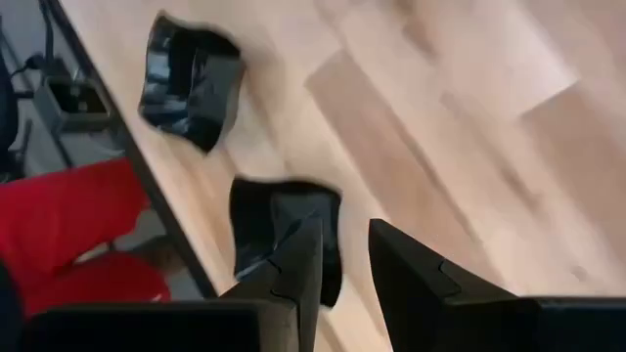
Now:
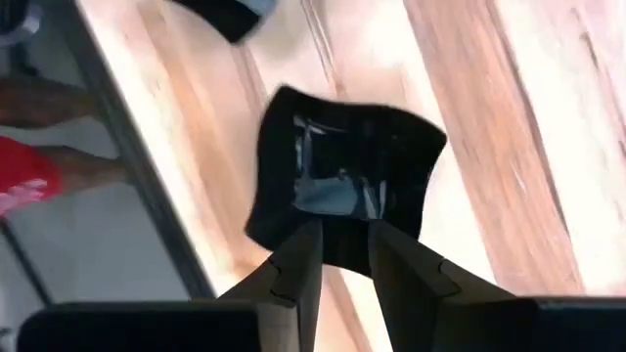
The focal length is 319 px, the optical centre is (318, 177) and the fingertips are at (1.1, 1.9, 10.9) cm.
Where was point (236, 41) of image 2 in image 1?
[210, 150]
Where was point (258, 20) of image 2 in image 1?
[221, 130]
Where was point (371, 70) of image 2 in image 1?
[305, 149]
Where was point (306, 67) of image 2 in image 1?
[264, 155]
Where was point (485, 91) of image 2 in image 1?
[386, 150]
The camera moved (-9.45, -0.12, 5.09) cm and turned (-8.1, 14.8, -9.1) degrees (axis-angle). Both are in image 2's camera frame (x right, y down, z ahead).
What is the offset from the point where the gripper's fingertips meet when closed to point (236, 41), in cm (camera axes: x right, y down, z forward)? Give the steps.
Match in image 1: (210, 150)
Lens distortion: small
Corrected for the turn = (210, 150) rotated by (8.1, -14.8, 9.1) degrees = (113, 70)
Disparity in x = 113 - 236 = -123 px
Pixels from centre = 113 - 318 = -205 px
Depth = (focal length * move right - pixels from centre * move ahead) / disparity = (319 * (-9.45) - (-205) * 5.09) / (-123) = (-3014.55 - (-1043.45)) / (-123) = -1971.1 / (-123) = 16.0 cm
Right of the camera = (x - centre x) * depth / focal length = (236 - 318) * 16.0 / 319 = -4.1 cm
Down from the camera = (y - centre y) * depth / focal length = (41 - 177) * 16.0 / 319 = -6.8 cm
From the fingertips = (right, down, depth) - fingertips = (-4.1, -6.8, 16.0) - (1.1, 1.9, 10.9) = (-5.2, -8.7, 5.1) cm
Would the fingertips close on that exact spot? no
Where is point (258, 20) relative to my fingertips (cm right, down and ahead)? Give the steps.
Match in image 1: (221, 130)
Lens distortion: small
Corrected for the turn = (221, 130) rotated by (8.1, -14.8, 9.1) degrees = (130, 49)
Disparity in x = 130 - 258 = -128 px
Pixels from centre = 130 - 318 = -188 px
Depth = (focal length * move right - pixels from centre * move ahead) / disparity = (319 * (-9.45) - (-188) * 5.09) / (-128) = (-3014.55 - (-956.92)) / (-128) = -2057.63 / (-128) = 16.1 cm
Right of the camera = (x - centre x) * depth / focal length = (258 - 318) * 16.1 / 319 = -3.0 cm
Down from the camera = (y - centre y) * depth / focal length = (20 - 177) * 16.1 / 319 = -7.9 cm
From the fingertips = (right, down, depth) - fingertips = (-3.0, -7.9, 16.1) - (1.1, 1.9, 10.9) = (-4.1, -9.8, 5.2) cm
Would the fingertips close on that exact spot? no
